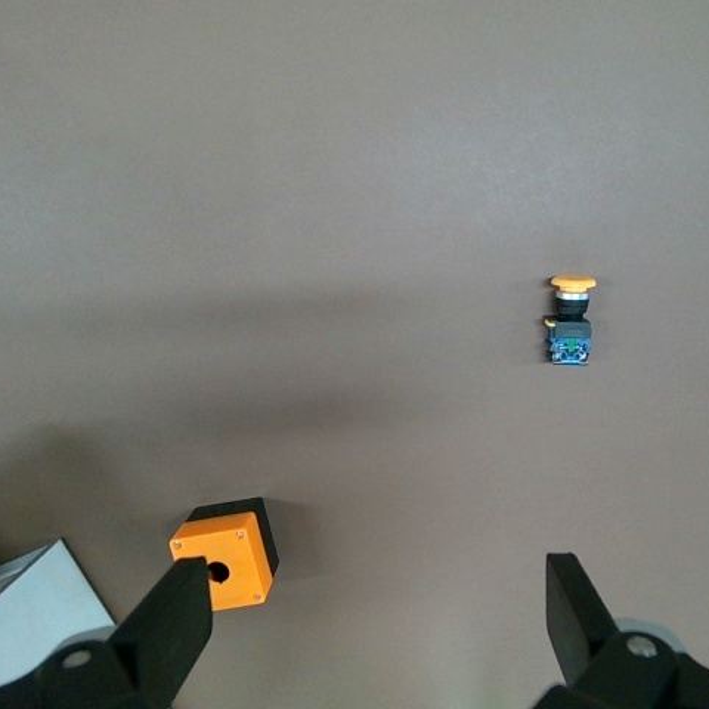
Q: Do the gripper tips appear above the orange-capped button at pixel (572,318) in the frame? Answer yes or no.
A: No.
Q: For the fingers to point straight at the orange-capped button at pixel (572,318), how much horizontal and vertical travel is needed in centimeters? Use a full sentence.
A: Lining up the fingers on the orange-capped button at pixel (572,318) means moving them 15.2 cm to the right and 5.4 cm up.
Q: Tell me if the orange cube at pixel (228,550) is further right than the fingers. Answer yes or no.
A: No.
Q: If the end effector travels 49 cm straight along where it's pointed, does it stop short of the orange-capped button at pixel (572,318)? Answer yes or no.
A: No.
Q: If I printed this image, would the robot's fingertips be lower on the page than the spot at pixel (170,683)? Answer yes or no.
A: No.
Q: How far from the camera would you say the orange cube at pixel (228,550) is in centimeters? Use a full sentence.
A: The distance between the lens and the orange cube at pixel (228,550) is 51.1 cm.
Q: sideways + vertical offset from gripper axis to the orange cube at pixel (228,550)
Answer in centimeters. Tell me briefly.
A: Move 15.4 cm to the left and 15.3 cm down.
